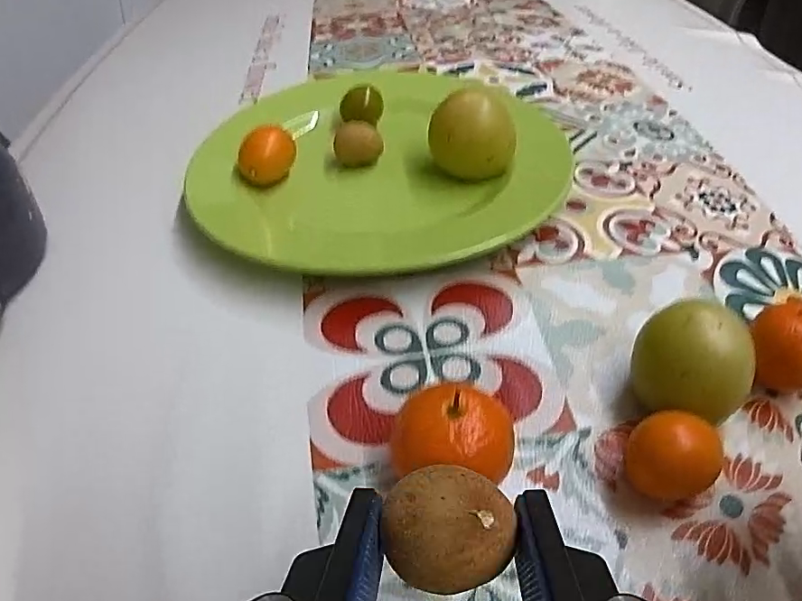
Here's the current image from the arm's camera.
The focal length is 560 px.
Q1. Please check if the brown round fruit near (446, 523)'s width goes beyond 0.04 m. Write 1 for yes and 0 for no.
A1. 0

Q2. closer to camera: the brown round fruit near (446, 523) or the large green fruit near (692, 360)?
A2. brown round fruit

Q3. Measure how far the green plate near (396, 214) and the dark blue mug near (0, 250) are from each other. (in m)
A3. 0.22

